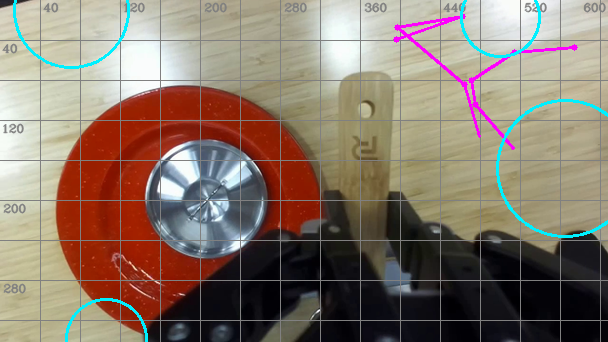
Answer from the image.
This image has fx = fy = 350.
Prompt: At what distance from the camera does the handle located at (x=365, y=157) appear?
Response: The camera is 6.2 inches from the handle located at (x=365, y=157).

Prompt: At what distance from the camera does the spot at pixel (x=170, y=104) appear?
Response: Around 12.9 inches.

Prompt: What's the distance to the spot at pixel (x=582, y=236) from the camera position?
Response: The spot at pixel (x=582, y=236) sits about 14.4 inches away.

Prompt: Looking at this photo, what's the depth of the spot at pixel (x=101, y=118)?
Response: The camera is 12.7 inches from the spot at pixel (x=101, y=118).

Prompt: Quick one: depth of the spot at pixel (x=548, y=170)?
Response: Somewhere near 14.3 inches.

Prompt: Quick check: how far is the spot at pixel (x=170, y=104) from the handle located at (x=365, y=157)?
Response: 9.3 inches

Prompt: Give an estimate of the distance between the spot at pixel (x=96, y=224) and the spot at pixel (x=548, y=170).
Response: About 18.2 inches.

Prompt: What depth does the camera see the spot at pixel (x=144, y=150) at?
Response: That's 13.6 inches.

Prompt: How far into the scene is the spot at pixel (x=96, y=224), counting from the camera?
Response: Roughly 13.5 inches.

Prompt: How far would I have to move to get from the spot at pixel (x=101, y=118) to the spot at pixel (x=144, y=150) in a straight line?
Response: Estimated: 1.8 inches.

